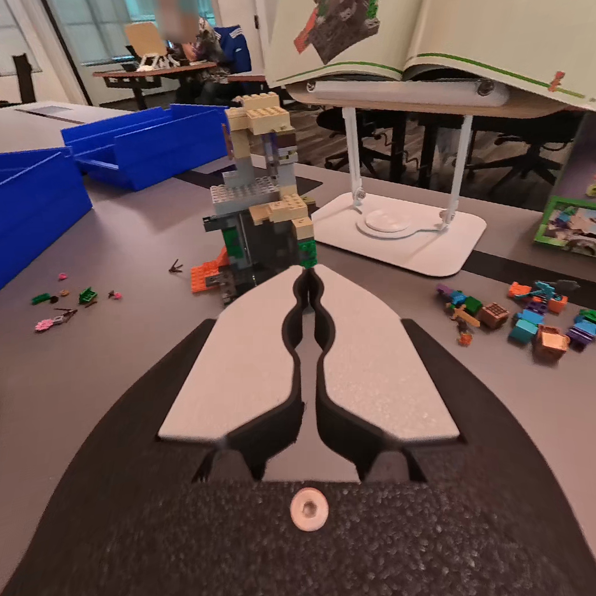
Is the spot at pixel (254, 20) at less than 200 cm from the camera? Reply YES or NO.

NO

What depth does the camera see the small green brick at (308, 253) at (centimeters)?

Roughly 29.2 cm.

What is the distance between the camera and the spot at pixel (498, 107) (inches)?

The spot at pixel (498, 107) sits about 10.3 in away.

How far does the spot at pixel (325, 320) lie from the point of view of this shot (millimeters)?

About 97 mm from the camera.

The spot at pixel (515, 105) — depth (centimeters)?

Maybe 25.3 cm.

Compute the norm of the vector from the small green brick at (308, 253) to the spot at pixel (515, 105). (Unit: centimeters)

Approximately 21.5 cm.

